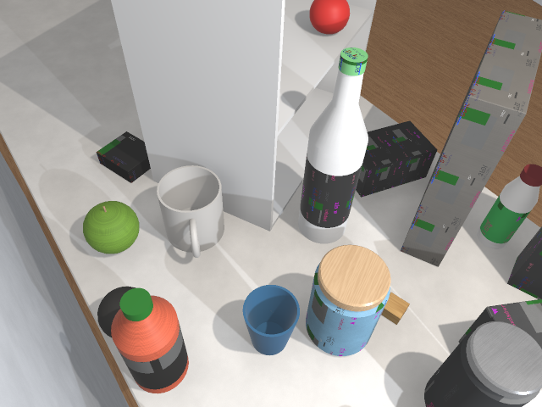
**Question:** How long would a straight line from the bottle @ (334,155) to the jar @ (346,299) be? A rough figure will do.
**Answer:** about 7 in

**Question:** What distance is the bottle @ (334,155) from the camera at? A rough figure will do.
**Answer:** about 22 in

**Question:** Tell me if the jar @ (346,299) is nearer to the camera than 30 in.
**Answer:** yep

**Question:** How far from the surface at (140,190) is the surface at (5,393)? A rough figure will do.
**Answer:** about 21 in

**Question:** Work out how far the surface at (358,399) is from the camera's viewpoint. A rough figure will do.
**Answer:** about 22 in

